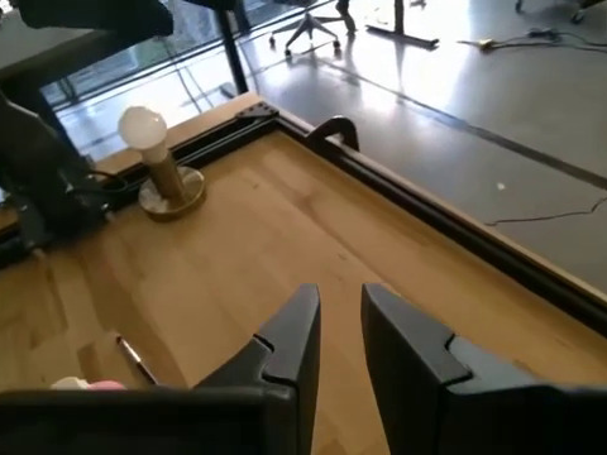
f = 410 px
Operator: Camera-to-pixel (x=101, y=43) range?
Robot: 88.9 centimetres
Operator: Would you say pixel (x=569, y=316) or pixel (x=277, y=95) is farther from the camera?
Robot: pixel (x=277, y=95)
Operator: Check which of pixel (x=206, y=148) and pixel (x=573, y=336) is farther from the camera.
Robot: pixel (x=206, y=148)
Operator: Which is closer to where the photo was taken from, pixel (x=511, y=315) or pixel (x=299, y=258)?
Robot: pixel (x=511, y=315)
Operator: Based on this photo, what's the distance between pixel (x=569, y=316) and pixel (x=511, y=315)?
Robot: 5.0 centimetres
Operator: How far is pixel (x=206, y=148) from pixel (x=277, y=95)?
Robot: 226.4 centimetres
Operator: How far apart, point to point, are pixel (x=299, y=258) and pixel (x=573, y=336)?
Robot: 28.4 centimetres
